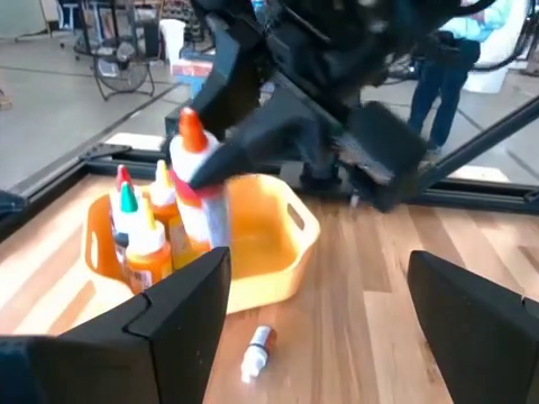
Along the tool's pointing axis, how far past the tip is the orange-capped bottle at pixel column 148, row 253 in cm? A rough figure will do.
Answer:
16 centimeters
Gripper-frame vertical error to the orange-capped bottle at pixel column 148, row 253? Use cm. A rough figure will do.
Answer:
8 centimeters down
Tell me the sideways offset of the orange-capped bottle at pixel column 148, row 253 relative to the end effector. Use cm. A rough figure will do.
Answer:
12 centimeters left
